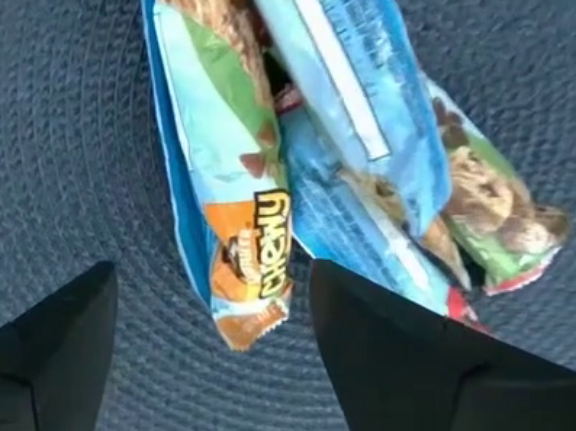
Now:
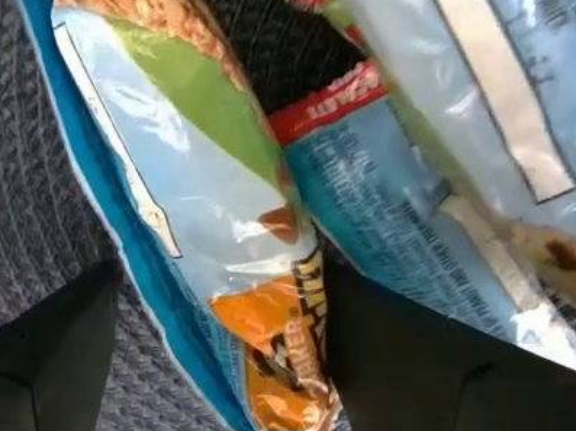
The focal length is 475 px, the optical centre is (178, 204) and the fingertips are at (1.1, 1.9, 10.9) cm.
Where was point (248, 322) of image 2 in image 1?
[221, 223]
